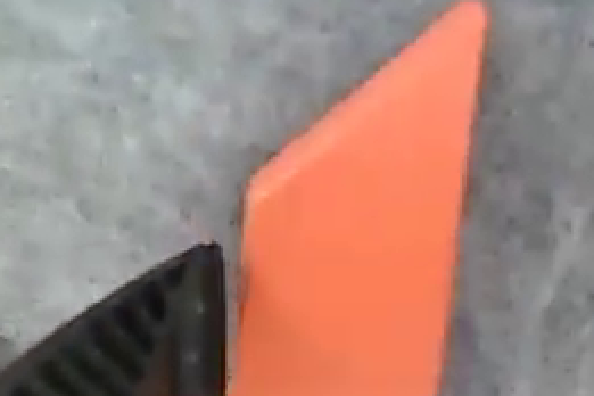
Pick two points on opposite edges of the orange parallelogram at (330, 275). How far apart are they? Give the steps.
True span ≈ 2.5 cm
Endpoints: (240, 264), (454, 292)
Apparent span = sqrt((454 - 240)^2 + (292 - 264)^2) = 216 px
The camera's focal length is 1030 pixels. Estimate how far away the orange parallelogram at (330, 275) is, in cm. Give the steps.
Depth = focal length * true span / apparent span = 1030 * 2.5 / 216 = 11.9 cm
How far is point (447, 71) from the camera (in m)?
0.115
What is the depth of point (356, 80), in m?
0.123
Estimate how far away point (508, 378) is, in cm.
13.2
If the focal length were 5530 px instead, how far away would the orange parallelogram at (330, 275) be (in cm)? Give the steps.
Depth = focal length * true span / apparent span = 5530 * 2.5 / 216 = 64.0 cm
